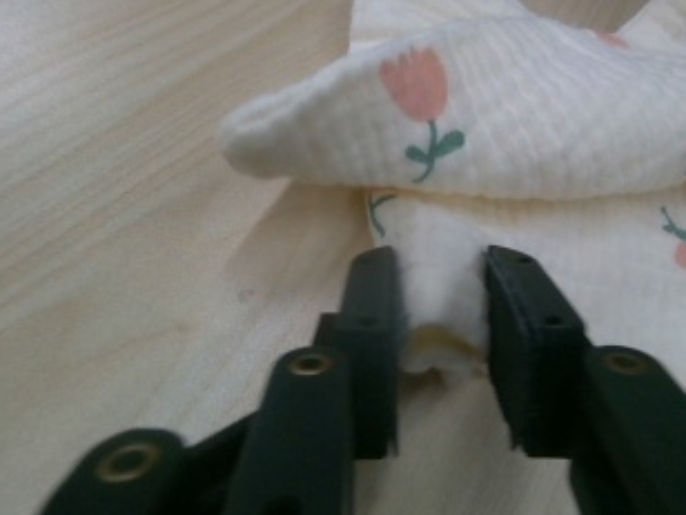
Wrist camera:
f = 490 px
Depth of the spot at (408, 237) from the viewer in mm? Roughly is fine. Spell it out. One hundred millimetres
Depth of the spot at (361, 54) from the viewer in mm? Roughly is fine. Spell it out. Ninety-six millimetres
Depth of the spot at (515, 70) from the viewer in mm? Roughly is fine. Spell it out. One hundred seven millimetres
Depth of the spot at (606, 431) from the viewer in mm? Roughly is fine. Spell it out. Fifty-seven millimetres
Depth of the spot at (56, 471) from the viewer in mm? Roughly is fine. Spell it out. Ninety-three millimetres
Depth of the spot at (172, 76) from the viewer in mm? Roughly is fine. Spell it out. One hundred forty-three millimetres
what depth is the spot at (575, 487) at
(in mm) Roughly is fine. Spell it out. Sixty-nine millimetres
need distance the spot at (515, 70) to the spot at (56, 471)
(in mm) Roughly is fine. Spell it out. One hundred twenty-three millimetres
